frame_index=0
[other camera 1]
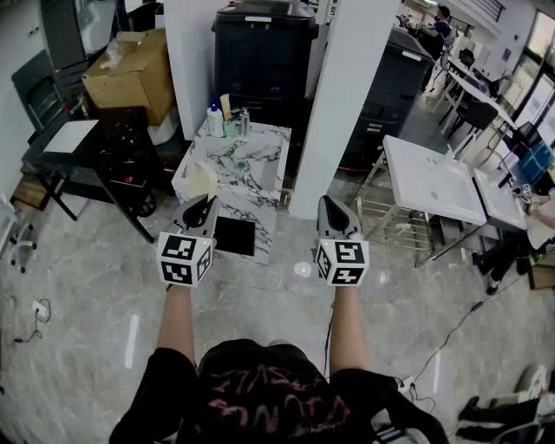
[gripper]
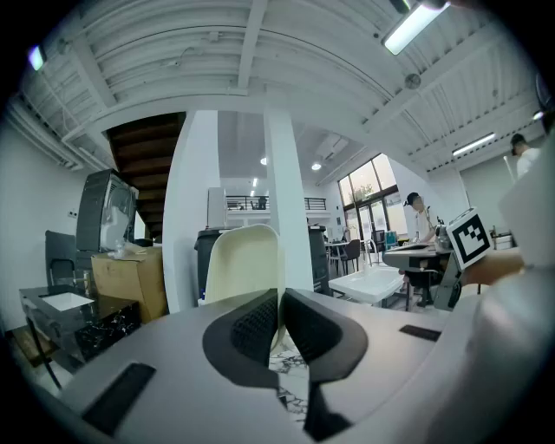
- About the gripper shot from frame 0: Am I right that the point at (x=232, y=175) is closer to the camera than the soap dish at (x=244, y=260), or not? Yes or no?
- no
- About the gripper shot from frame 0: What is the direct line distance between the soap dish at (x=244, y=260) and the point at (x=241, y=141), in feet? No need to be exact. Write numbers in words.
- seventeen feet
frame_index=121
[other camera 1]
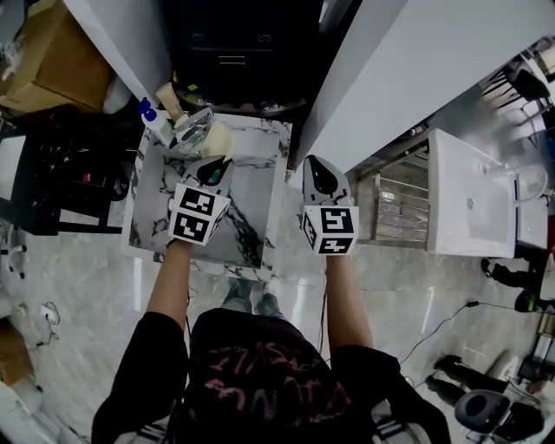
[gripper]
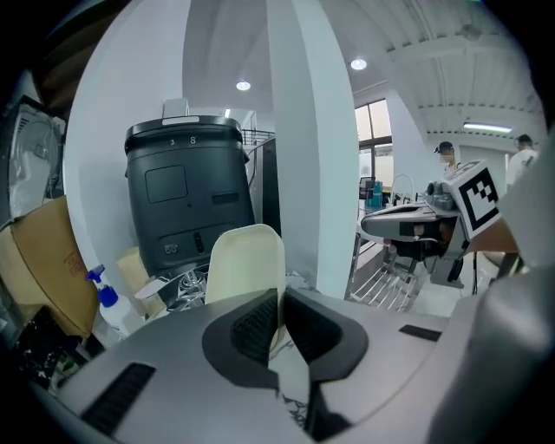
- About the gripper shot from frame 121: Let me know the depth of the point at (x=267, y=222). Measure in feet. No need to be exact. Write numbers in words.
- three feet
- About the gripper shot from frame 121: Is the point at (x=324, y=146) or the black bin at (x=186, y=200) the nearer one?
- the point at (x=324, y=146)
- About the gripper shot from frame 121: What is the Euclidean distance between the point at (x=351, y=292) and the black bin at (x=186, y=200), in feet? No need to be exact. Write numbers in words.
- four feet
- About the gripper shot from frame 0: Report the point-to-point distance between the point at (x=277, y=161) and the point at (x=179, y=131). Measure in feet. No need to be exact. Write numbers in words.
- five feet
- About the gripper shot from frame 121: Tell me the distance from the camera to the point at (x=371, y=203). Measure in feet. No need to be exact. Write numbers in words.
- eleven feet
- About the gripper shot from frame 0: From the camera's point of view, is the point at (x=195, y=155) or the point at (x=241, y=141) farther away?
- the point at (x=241, y=141)
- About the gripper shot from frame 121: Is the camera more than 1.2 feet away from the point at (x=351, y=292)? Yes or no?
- yes
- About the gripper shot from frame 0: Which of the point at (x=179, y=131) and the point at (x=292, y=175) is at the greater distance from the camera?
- the point at (x=179, y=131)
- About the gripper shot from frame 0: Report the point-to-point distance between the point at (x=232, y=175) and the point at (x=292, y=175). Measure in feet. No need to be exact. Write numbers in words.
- seventeen feet
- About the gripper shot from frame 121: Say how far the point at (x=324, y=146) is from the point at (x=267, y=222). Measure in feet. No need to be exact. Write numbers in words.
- two feet
